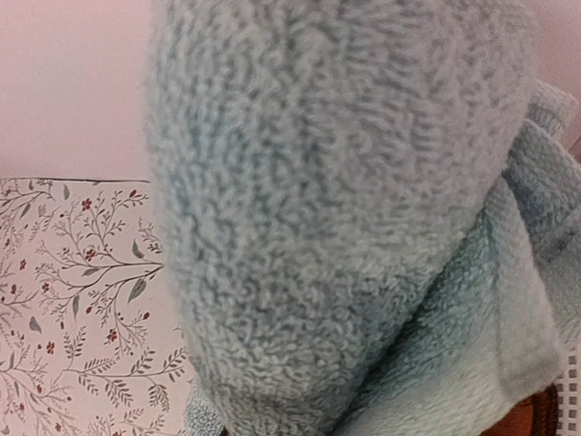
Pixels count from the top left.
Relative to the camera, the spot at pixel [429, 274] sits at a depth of 6.2 centimeters.
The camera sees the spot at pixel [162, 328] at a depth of 29.6 centimeters.
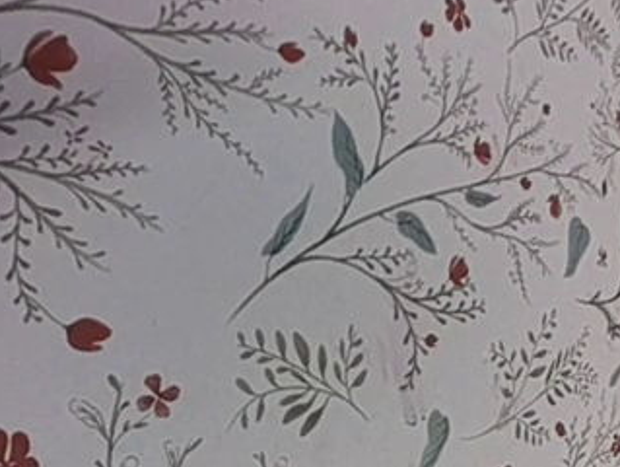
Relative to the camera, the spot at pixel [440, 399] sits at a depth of 23.9 centimeters.
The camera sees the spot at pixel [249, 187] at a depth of 20.0 centimeters.
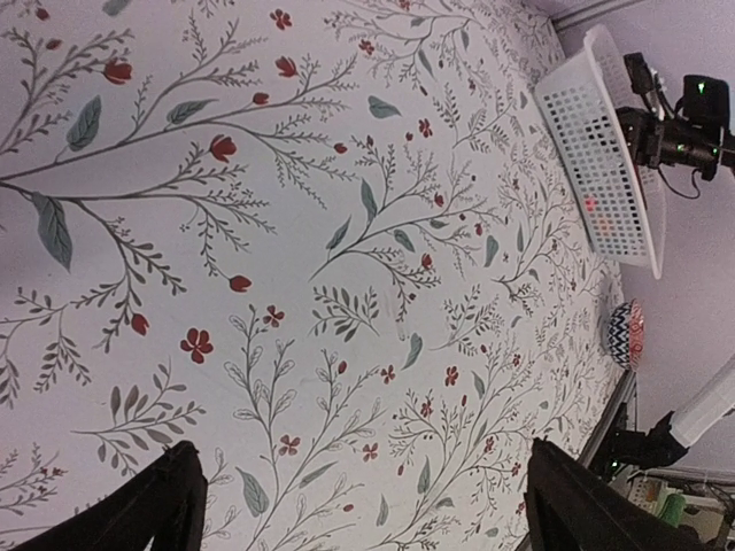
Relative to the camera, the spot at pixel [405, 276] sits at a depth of 27.5 centimeters.
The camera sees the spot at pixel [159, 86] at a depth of 17.4 centimeters.
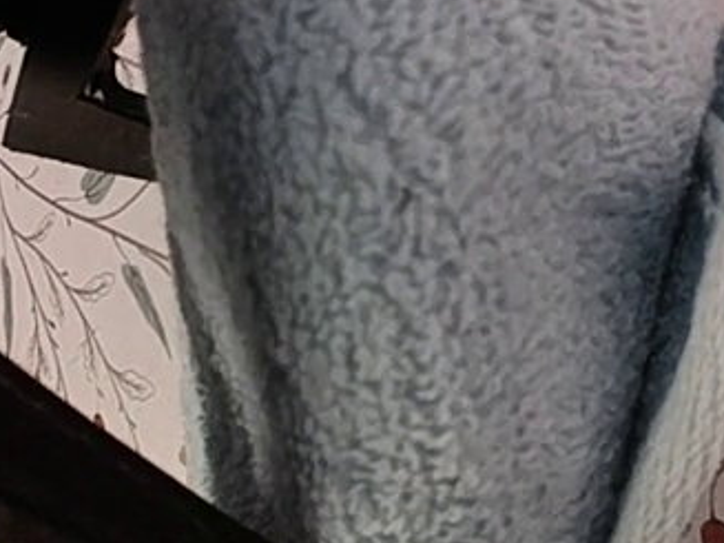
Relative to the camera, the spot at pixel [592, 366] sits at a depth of 6.9 centimeters.
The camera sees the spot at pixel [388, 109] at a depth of 6.3 centimeters.
